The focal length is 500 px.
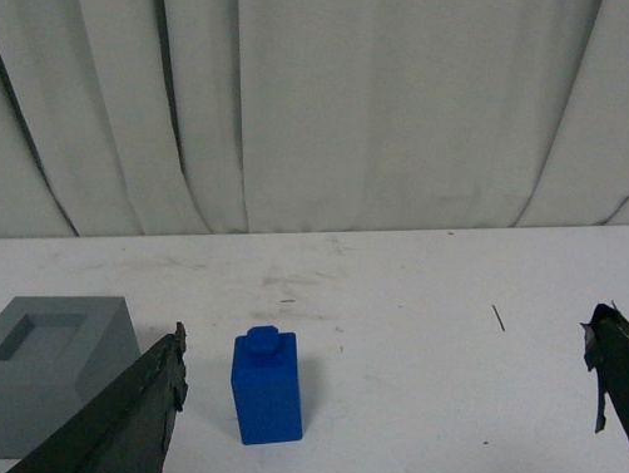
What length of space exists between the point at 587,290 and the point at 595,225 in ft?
0.46

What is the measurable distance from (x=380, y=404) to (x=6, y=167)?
47.0cm

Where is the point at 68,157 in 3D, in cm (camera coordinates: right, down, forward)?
(-26.6, -8.5, 54.1)

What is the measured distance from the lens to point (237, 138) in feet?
1.75

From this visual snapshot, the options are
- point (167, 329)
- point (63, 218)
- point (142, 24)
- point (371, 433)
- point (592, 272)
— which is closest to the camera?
point (371, 433)

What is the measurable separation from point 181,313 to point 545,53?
1.458 ft

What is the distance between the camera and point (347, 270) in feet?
1.85

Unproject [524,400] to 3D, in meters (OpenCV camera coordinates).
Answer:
(0.173, 0.136, 0.409)

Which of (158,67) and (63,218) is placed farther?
(63,218)

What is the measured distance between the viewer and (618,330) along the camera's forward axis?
9.1cm

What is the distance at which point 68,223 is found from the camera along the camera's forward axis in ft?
2.00

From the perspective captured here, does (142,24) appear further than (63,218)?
No

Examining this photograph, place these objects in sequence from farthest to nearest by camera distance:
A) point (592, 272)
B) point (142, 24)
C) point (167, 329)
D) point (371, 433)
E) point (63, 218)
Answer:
point (63, 218) → point (592, 272) → point (167, 329) → point (142, 24) → point (371, 433)

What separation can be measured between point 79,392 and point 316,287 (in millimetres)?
261

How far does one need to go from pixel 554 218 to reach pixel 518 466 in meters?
0.35

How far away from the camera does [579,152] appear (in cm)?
54.4

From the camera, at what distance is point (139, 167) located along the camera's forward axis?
54.4 cm

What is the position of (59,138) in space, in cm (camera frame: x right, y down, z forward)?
(-26.7, -10.2, 52.3)

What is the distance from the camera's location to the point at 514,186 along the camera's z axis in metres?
0.58

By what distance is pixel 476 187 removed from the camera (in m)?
0.58

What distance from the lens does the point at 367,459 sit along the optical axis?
1.210 ft

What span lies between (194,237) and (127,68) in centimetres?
22.3

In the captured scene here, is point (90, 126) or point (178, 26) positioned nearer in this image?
point (178, 26)
